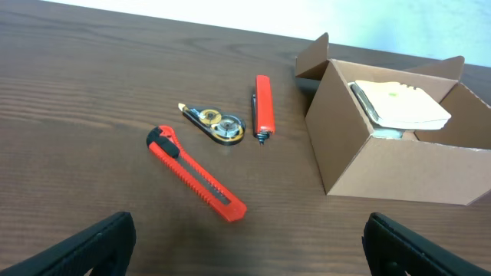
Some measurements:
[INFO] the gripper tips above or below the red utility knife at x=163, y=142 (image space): below
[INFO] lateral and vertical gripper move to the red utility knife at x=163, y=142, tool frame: 94 millimeters to the left and 55 millimeters down
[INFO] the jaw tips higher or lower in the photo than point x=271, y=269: higher
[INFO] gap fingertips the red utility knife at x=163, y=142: 207 millimeters
